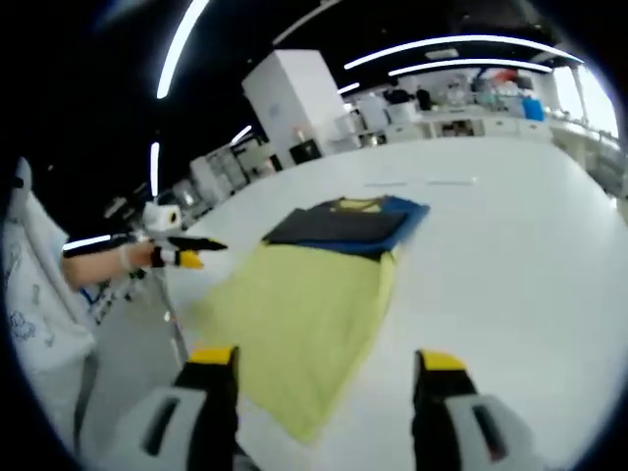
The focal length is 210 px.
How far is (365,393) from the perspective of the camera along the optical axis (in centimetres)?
14.9

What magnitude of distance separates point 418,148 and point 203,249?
86.3 centimetres

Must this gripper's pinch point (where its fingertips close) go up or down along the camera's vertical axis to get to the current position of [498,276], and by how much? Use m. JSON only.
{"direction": "up", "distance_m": 0.030}

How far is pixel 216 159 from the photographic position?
5167 millimetres

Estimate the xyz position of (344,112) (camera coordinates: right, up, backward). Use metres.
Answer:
(0.364, 2.385, -2.833)

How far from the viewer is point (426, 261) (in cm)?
24.7

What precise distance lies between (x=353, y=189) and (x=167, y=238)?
0.496m

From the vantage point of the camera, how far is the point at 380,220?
0.363 m

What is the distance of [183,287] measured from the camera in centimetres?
51.9

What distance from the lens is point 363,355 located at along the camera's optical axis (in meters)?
0.180

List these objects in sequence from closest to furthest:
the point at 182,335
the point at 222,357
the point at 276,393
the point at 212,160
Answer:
the point at 222,357, the point at 276,393, the point at 182,335, the point at 212,160

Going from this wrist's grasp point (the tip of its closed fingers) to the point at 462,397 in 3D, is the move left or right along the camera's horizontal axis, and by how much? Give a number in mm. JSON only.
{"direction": "right", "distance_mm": 41}

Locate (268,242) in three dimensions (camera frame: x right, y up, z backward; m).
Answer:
(-0.130, 0.028, -0.475)

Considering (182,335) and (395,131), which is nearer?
(182,335)

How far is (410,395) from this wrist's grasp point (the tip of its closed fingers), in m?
0.088

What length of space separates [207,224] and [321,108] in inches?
98.33

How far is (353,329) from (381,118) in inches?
99.94

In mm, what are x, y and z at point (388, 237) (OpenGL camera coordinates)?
(96, 25, -294)

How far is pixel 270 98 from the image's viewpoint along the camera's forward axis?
2.418 metres

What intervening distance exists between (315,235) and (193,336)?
1.017 ft

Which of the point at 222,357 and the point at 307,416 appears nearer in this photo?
the point at 222,357

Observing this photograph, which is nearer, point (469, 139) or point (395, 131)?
point (469, 139)

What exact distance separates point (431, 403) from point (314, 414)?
136 mm

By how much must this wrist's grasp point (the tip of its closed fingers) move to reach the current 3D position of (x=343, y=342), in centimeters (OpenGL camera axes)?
(1.0, -3.7, -7.3)

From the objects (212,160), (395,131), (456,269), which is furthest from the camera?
(212,160)

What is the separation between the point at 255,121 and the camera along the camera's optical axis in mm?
2876

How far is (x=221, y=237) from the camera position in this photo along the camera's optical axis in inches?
28.90
